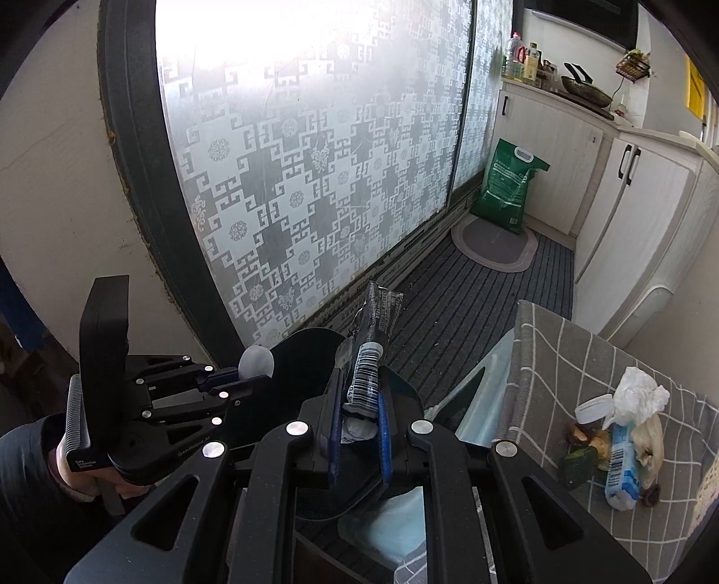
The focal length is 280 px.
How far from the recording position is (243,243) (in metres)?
0.36

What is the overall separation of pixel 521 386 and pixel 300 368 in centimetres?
34.9

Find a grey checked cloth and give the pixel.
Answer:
(561, 359)

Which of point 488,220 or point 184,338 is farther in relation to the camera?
point 488,220

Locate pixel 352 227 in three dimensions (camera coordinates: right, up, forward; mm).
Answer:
(-12, 157, 556)

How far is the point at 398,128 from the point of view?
1.667 feet

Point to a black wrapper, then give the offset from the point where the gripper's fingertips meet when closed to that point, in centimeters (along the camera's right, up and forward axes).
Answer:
[372, 341], offset (0.5, 2.0, -0.9)

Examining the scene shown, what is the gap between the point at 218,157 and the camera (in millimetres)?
258

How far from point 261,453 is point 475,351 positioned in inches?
29.11

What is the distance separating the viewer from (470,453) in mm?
69

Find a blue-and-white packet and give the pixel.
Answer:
(622, 471)

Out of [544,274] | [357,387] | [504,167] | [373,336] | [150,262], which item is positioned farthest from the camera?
[504,167]

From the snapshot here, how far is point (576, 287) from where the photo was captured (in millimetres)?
811

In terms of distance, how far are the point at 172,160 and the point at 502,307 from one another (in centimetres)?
91.8

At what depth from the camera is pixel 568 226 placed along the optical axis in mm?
1048

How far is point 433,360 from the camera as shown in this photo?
27.11 inches

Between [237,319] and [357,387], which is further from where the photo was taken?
[237,319]

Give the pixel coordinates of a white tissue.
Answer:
(640, 395)

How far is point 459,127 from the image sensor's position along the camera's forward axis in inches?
29.77

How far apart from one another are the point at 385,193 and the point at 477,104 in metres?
0.79

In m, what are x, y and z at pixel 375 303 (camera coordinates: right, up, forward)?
(0.008, 0.000, 0.133)
